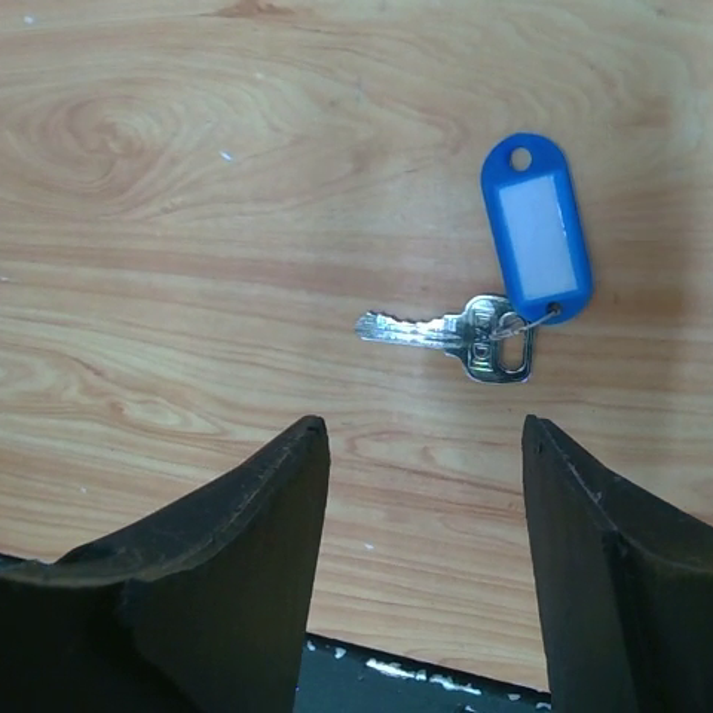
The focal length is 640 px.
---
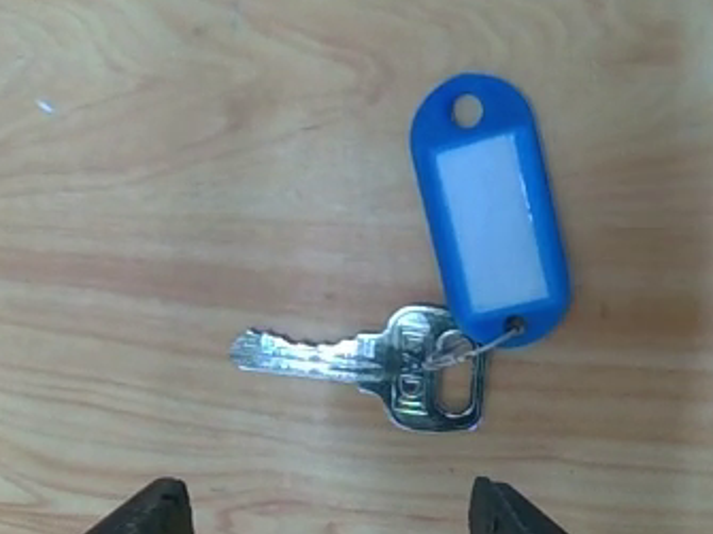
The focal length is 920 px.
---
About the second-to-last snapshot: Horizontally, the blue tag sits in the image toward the right.
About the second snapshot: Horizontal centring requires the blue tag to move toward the left.
